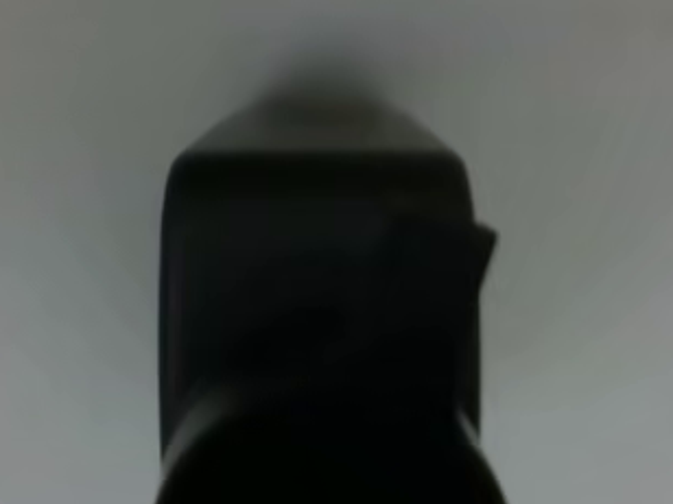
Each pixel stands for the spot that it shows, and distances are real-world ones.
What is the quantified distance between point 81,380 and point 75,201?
0.103 feet

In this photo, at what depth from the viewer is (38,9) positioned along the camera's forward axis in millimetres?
220

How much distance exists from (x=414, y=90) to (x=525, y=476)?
71 mm

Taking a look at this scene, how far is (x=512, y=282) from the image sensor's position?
0.23m

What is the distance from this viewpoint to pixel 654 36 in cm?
22.7

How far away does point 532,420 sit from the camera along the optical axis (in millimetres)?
235

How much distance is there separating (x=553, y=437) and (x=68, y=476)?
8.7cm

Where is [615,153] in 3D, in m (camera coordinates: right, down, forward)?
(0.047, -0.017, 0.229)

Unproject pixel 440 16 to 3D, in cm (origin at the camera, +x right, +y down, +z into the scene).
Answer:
(1.7, -3.9, 22.4)

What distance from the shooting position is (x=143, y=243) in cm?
22.7

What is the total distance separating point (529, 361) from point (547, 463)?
19 mm

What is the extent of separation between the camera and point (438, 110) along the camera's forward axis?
0.23 meters

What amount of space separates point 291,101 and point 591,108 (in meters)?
0.05

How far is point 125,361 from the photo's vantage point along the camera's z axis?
0.753 feet

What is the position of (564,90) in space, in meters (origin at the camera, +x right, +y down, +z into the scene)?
(0.038, -0.027, 0.227)

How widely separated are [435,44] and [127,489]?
0.308ft

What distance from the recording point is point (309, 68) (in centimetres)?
22.4

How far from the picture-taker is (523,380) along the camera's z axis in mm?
234
